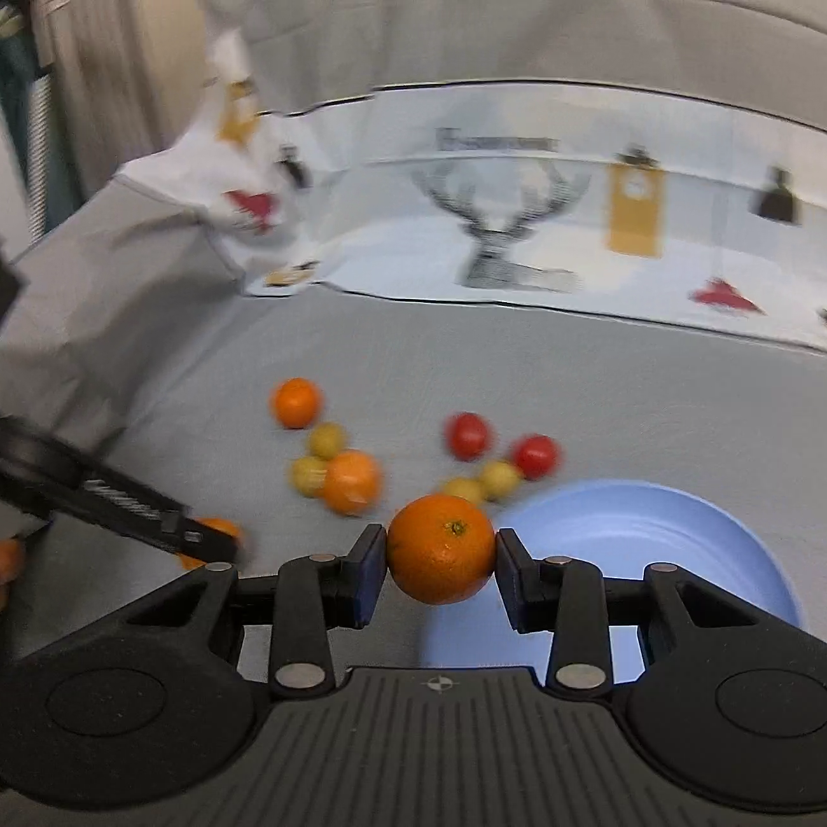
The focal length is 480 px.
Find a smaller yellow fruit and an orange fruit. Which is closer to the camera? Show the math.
Smaller yellow fruit: at (327, 437), depth ≈ 31.8 cm
Orange fruit: at (440, 544), depth ≈ 13.9 cm
Comparison: 13.9 < 31.8
Answer: orange fruit
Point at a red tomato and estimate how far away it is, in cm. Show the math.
Location: (469, 434)
Edge pixels: (461, 413), (475, 458)
Apparent size = √((475 - 461)² + (458 - 413)²) = 47 px
Physical size ≈ 3.2 cm
Depth = focal length × physical size / apparent size = 480 × 3.2 / 47 = 32.7 cm
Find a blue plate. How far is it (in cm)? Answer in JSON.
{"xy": [624, 527], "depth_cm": 26.1}
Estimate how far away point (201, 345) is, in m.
0.458
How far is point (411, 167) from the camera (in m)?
0.509
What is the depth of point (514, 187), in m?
0.498
